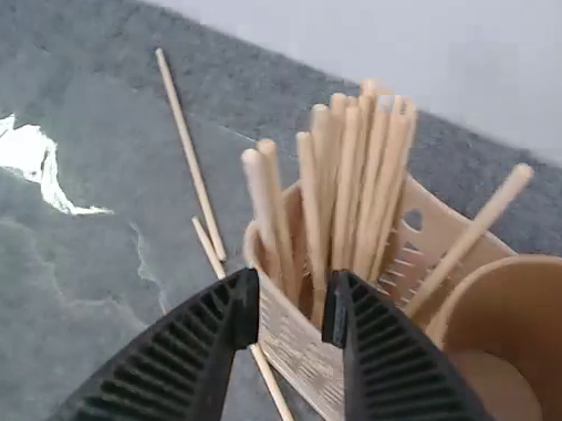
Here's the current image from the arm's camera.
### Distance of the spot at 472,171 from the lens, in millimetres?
Approx. 412 mm

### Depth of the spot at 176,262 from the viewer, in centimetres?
Approx. 35 cm

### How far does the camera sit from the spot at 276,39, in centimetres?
Approx. 44 cm

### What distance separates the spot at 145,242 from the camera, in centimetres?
Approx. 35 cm

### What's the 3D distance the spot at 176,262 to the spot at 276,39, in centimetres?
Approx. 22 cm

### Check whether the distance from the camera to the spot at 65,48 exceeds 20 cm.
Yes

